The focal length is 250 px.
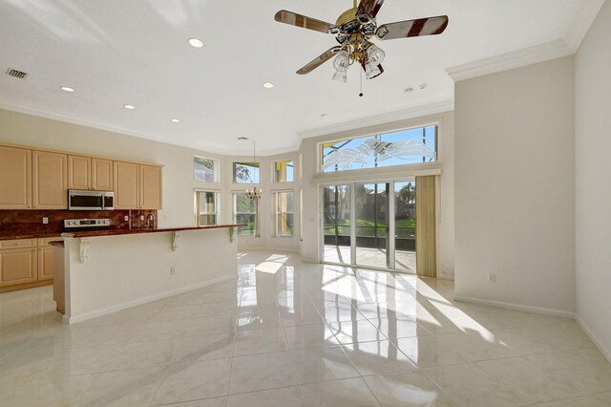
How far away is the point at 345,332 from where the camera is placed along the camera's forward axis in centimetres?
290

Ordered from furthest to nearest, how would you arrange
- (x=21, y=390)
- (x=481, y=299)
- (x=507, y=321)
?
1. (x=481, y=299)
2. (x=507, y=321)
3. (x=21, y=390)

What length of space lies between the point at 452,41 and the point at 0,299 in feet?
25.2

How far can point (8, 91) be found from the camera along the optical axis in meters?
4.24

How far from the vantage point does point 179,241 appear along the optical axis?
442 centimetres

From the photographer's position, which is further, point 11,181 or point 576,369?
point 11,181

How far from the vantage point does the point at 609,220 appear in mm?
2354

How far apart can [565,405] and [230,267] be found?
15.8 feet

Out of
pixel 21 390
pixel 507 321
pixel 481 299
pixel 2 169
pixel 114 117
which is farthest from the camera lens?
pixel 114 117

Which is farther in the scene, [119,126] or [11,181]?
[119,126]

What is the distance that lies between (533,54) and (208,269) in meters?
6.00

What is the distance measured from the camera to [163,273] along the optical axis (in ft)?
13.7

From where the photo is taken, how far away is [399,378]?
2107mm

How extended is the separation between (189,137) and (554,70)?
7459mm

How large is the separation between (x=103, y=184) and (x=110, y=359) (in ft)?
14.9

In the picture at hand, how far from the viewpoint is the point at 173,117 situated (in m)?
5.58

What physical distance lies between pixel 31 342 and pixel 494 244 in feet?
19.0

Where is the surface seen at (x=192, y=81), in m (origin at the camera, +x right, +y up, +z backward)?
(-1.78, 1.92, -4.01)

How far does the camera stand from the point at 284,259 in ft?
23.6

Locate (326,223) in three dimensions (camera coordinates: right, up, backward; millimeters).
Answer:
(541, -516, -6715)

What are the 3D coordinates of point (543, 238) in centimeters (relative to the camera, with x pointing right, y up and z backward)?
(312, -46, -334)

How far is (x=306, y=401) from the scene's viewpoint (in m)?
1.87

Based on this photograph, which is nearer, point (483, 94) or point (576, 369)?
point (576, 369)
